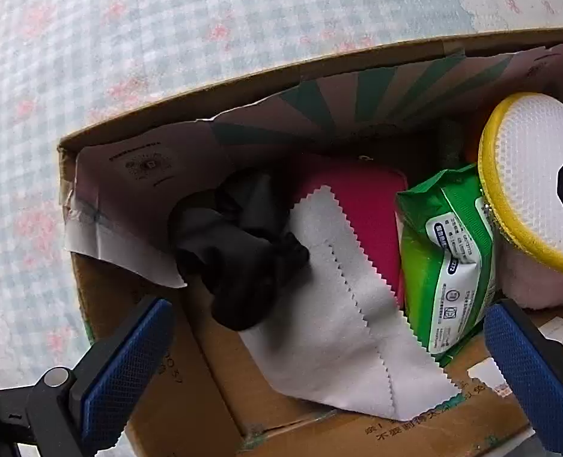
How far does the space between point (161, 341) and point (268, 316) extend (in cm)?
7.4

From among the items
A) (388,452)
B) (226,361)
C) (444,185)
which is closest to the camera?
(388,452)

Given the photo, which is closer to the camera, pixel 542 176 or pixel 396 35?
pixel 542 176

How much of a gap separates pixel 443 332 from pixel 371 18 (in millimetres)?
225

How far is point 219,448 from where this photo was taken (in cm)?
16.9

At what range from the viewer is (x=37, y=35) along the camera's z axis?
248 mm

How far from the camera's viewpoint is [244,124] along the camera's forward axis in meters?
0.157

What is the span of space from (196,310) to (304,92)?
14.0 centimetres

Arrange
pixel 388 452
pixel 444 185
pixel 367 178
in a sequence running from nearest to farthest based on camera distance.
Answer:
pixel 388 452, pixel 444 185, pixel 367 178

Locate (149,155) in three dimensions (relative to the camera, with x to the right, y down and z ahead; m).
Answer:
(-0.061, -0.032, 0.161)

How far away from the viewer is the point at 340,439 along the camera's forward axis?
162 millimetres

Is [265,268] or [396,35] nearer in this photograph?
[265,268]

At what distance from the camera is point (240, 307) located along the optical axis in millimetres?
161

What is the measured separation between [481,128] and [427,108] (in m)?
0.033

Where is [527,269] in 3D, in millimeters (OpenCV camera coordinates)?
(127, 25, 163)

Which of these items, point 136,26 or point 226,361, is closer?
point 226,361

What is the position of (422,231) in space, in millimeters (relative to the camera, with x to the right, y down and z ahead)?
(65, 2, 163)

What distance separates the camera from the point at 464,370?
6.71 inches

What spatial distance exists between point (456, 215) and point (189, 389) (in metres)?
0.158

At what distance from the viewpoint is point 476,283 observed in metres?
0.160

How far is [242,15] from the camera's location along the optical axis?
0.243 meters

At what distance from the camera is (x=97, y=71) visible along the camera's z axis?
24.2 cm

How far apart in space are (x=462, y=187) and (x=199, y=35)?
209 millimetres
